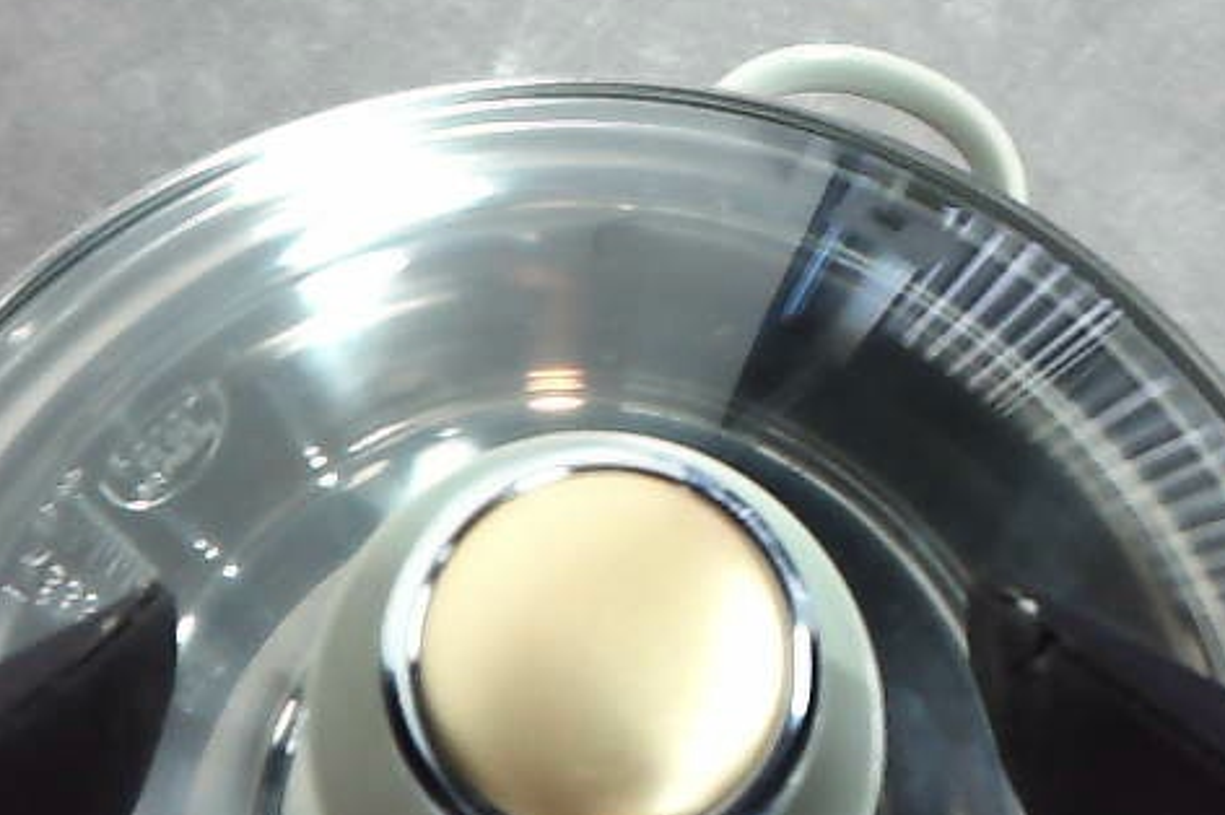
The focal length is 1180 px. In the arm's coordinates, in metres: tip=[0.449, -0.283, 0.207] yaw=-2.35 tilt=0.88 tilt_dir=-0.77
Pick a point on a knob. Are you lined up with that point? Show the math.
Knob: at (606, 673)
Where the gripper would land if lowered straight down: (574, 616)
Offset right in the picture ~ 0.003 m
Offset up in the picture ~ -0.009 m
Picture right, in the arm's axes = (cos(yaw), sin(yaw)) = (cos(-2.35), sin(-2.35)) = (-0.703, -0.711)
Picture up, in the arm's axes = (-sin(yaw), cos(yaw)) = (0.711, -0.703)
Move = offset right * picture right + offset up * picture up = 0.003 * (-0.703, -0.711) + (-0.009) * (0.711, -0.703) = (-0.009, 0.004) m
New position = tip + move = (0.449, -0.283) + (-0.009, 0.004) = (0.440, -0.279) m
Length of the move = sqrt((-0.009)**2 + 0.004**2) = 0.010 m
Lined up (within 0.02 m)? 0.010 < 0.02, so yes
